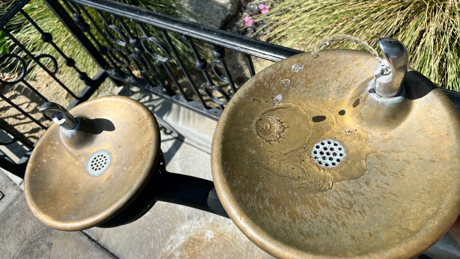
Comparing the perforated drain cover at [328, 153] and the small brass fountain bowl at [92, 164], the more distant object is the small brass fountain bowl.
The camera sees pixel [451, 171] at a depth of 45.6cm.
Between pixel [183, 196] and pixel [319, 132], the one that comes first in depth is pixel [319, 132].
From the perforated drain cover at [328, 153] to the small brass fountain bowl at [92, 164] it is 42.0cm.
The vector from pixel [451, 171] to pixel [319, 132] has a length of 18.0cm.
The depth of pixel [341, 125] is 57.4cm.
